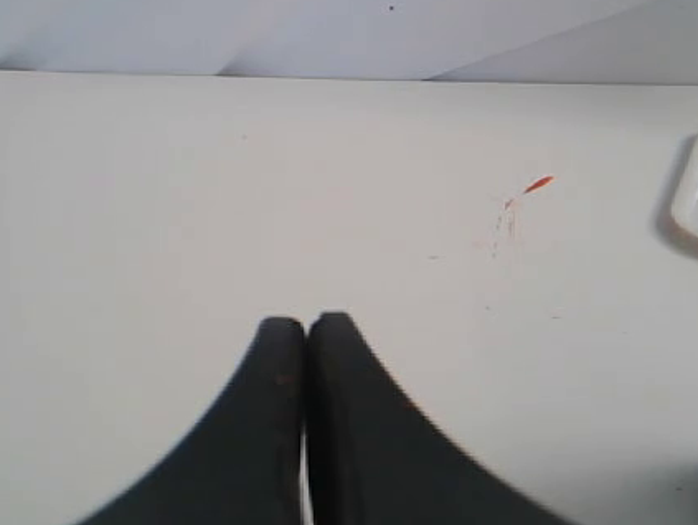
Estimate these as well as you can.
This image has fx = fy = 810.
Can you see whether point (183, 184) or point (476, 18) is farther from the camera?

point (476, 18)

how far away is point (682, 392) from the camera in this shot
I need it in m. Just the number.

0.380

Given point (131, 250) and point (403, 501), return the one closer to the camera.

point (403, 501)

